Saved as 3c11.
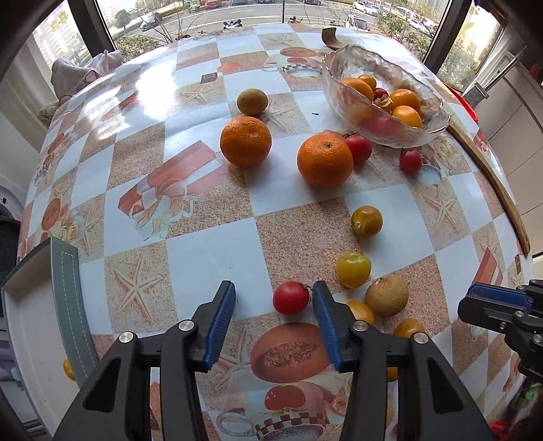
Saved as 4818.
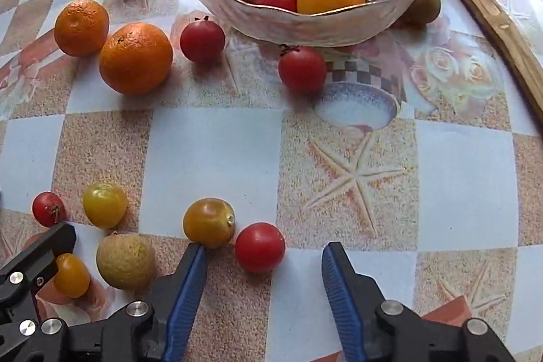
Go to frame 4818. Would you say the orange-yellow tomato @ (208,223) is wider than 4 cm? no
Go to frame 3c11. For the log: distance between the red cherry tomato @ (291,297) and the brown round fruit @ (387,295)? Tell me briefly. Looks like 5.6 cm.
